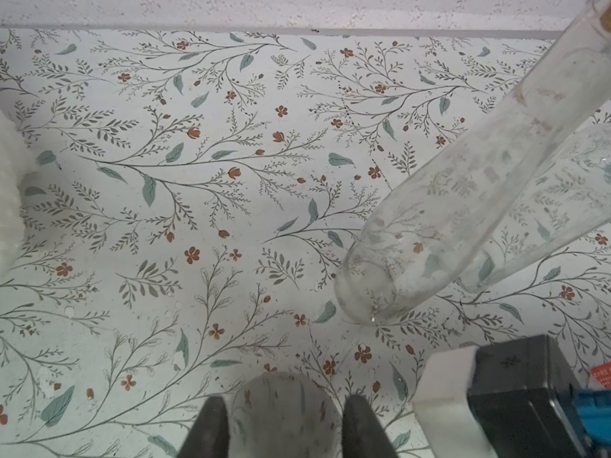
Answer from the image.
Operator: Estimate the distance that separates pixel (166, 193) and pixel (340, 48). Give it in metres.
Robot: In the real scene, pixel (166, 193) and pixel (340, 48) are separated by 0.317 m, point to point.
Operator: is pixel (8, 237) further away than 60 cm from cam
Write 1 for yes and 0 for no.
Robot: 0
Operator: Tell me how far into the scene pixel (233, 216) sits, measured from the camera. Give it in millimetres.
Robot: The distance from the camera to pixel (233, 216) is 412 mm.
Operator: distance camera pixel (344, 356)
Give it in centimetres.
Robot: Pixel (344, 356) is at a depth of 37.2 cm.
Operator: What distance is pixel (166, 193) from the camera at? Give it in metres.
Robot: Pixel (166, 193) lies at roughly 0.413 m from the camera.
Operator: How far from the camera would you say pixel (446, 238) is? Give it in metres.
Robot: Relative to the camera, pixel (446, 238) sits at a depth of 0.235 m.
